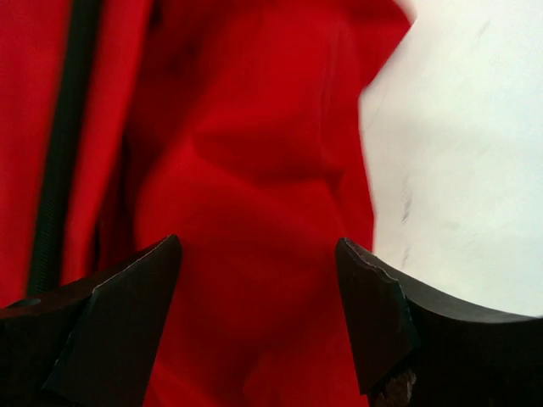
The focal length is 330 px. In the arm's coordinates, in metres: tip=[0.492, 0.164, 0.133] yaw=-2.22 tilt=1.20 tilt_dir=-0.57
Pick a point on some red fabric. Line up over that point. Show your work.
Red fabric: pixel (240, 161)
Going straight down, the gripper lands at: (261, 248)
Gap right in the picture ~ -0.011 m
Gap up in the picture ~ 0.042 m
Picture right, in the arm's axes = (cos(yaw), sin(yaw)) = (cos(-2.22), sin(-2.22)) = (-0.605, -0.797)
Picture up, in the arm's axes = (-sin(yaw), cos(yaw)) = (0.797, -0.605)
Move = gap right * picture right + gap up * picture up = -0.011 * (-0.605, -0.797) + 0.042 * (0.797, -0.605) = (0.040, -0.017) m
Goal = tip + move = (0.492, 0.164) + (0.040, -0.017) = (0.532, 0.147) m
Length of the move = sqrt(0.040**2 + (-0.017)**2) = 0.043 m
Lined up already (within 0.02 m)? 0.043 >= 0.02, so no
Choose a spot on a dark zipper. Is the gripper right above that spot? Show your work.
Dark zipper: pixel (59, 164)
Going straight down, the gripper lands at: (261, 248)
Gap right in the picture ~ -0.090 m
Gap up in the picture ~ 0.036 m
Picture right, in the arm's axes = (cos(yaw), sin(yaw)) = (cos(-2.22), sin(-2.22)) = (-0.605, -0.797)
Picture up, in the arm's axes = (-sin(yaw), cos(yaw)) = (0.797, -0.605)
Move = gap right * picture right + gap up * picture up = -0.090 * (-0.605, -0.797) + 0.036 * (0.797, -0.605) = (0.083, 0.050) m
Goal = tip + move = (0.492, 0.164) + (0.083, 0.050) = (0.575, 0.214) m
Length of the move = sqrt(0.083**2 + 0.050**2) = 0.097 m
Lined up (within 0.02 m)? 0.097 >= 0.02, so no
